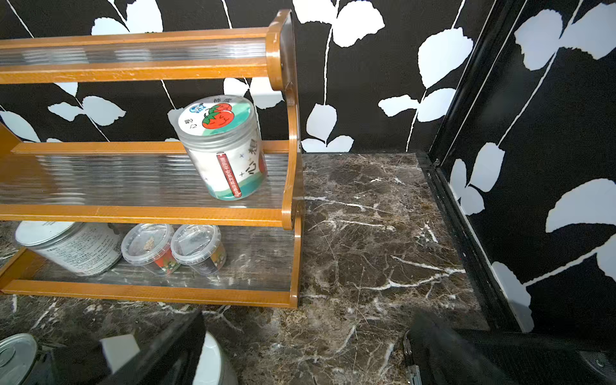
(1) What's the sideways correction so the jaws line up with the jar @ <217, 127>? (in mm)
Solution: 89 mm left
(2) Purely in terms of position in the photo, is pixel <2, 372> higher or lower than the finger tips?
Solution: lower
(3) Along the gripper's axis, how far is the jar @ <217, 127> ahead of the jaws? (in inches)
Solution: roughly 6.2 in
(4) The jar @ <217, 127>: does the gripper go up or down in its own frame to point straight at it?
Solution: up
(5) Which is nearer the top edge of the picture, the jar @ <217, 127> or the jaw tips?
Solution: the jar @ <217, 127>
